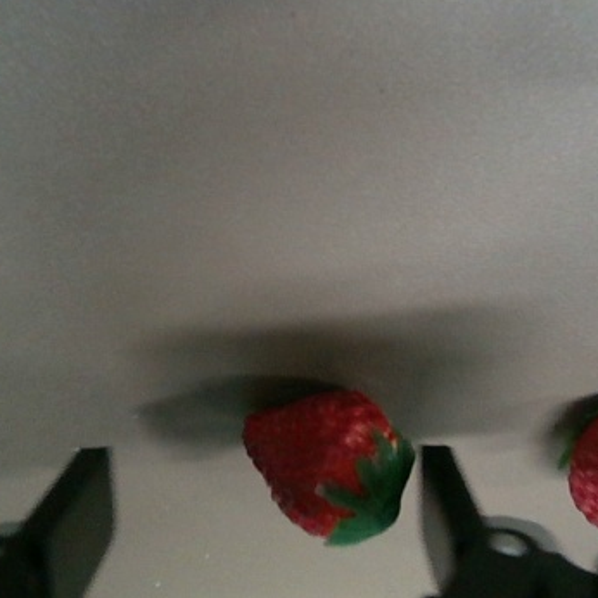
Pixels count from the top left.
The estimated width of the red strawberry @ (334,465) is 0.031 m.
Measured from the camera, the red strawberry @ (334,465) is 0.140 m away.
